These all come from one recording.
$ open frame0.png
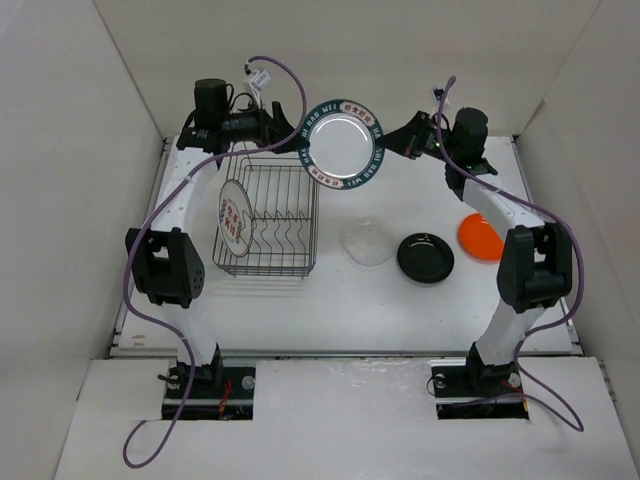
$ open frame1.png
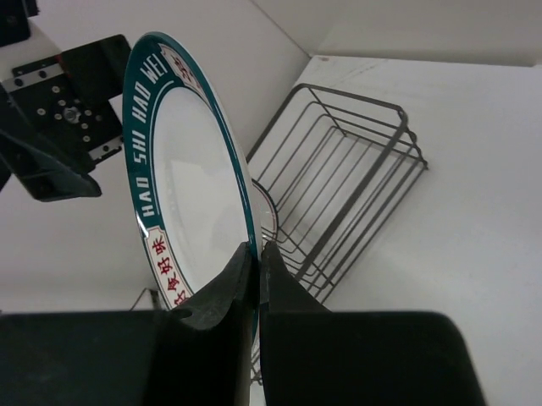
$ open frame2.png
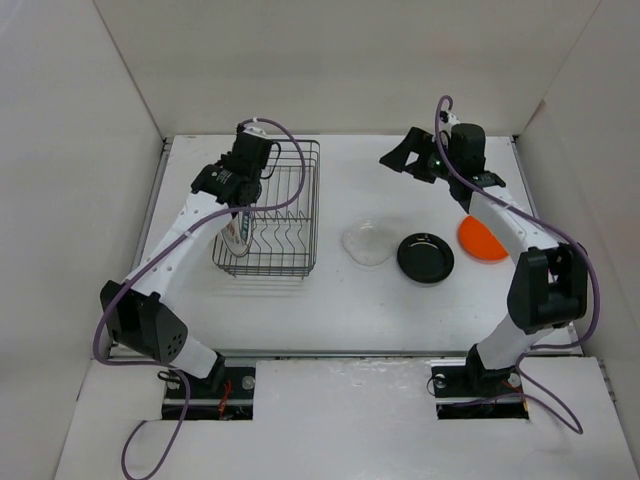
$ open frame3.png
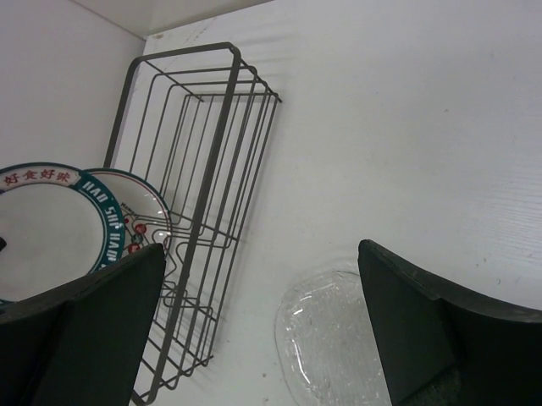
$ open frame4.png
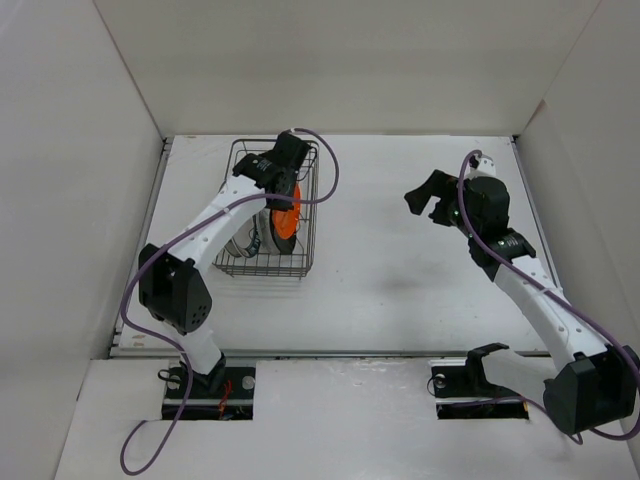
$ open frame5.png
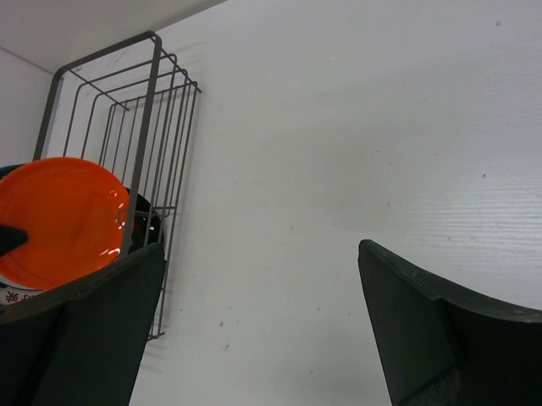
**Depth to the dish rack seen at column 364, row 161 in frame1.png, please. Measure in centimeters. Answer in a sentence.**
That's 50.7 centimetres.

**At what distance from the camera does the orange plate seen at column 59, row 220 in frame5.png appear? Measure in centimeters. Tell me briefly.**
About 37.8 centimetres from the camera.

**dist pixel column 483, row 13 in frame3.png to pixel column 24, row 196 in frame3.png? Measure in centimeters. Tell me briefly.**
Somewhere around 51.5 centimetres.

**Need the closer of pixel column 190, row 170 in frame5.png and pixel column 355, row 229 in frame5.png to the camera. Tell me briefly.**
Pixel column 355, row 229 in frame5.png.

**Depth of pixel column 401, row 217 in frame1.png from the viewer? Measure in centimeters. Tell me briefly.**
About 42.1 centimetres from the camera.

